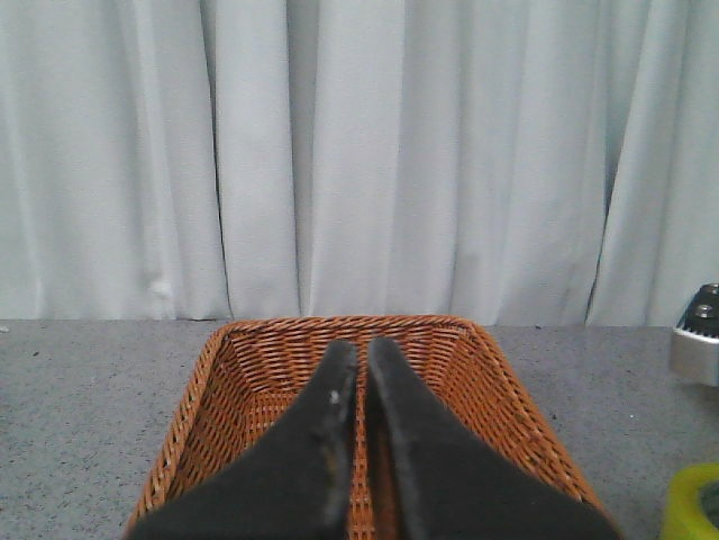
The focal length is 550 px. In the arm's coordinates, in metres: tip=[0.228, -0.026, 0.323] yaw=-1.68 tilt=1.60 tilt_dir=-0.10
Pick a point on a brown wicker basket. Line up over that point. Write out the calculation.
Brown wicker basket: pixel (255, 365)
Where the gripper would land: below the picture
Offset right in the picture ≈ -0.075 m
Offset up in the picture ≈ 0.335 m
Picture right, in the arm's axes = (cos(yaw), sin(yaw)) = (cos(-1.68), sin(-1.68)) = (-0.109, -0.994)
Picture up, in the arm's axes = (-sin(yaw), cos(yaw)) = (0.994, -0.109)
Move = offset right × picture right + offset up × picture up = -0.075 × (-0.109, -0.994) + 0.335 × (0.994, -0.109) = (0.341, 0.038) m
Goal = tip + move = (0.228, -0.026) + (0.341, 0.038) = (0.569, 0.012) m
Distance to move = √(0.341² + 0.038²) = 0.343 m
Already lined up (within 0.02 m)? 0.343 ≥ 0.02, so no
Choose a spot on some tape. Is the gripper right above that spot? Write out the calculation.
Tape: pixel (692, 497)
Where the gripper would land: below the picture
Offset right in the picture ≈ 0.210 m
Offset up in the picture ≈ 0.161 m
Picture right, in the arm's axes = (cos(yaw), sin(yaw)) = (cos(-1.68), sin(-1.68)) = (-0.109, -0.994)
Picture up, in the arm's axes = (-sin(yaw), cos(yaw)) = (0.994, -0.109)
Move = offset right × picture right + offset up × picture up = 0.210 × (-0.109, -0.994) + 0.161 × (0.994, -0.109) = (0.137, -0.226) m
Goal = tip + move = (0.228, -0.026) + (0.137, -0.226) = (0.365, -0.252) m
Distance to move = √(0.137² + (-0.226)²) = 0.264 m
Lined up (within 0.02 m)? 0.264 ≥ 0.02, so no
